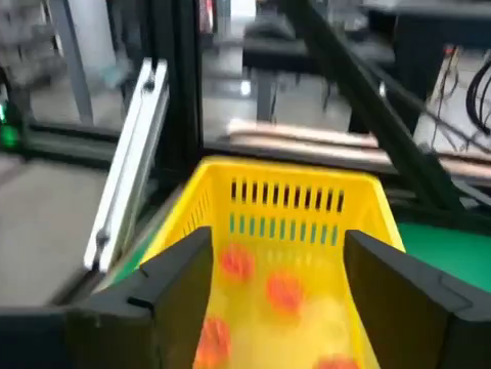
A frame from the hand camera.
Tell me the distance from the viewpoint to the yellow tray at (x=293, y=195).
A: 305 millimeters B: 441 millimeters C: 210 millimeters
C
how much to nudge the hand left or right for the yellow tray at (x=293, y=195)
Give it in mm.
Right: 16 millimeters.
